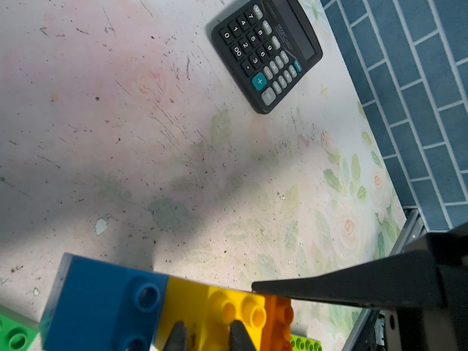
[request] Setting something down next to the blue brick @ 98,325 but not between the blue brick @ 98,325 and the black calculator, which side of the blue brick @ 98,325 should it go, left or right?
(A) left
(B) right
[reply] A
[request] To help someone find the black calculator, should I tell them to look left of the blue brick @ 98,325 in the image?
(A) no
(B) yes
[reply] A
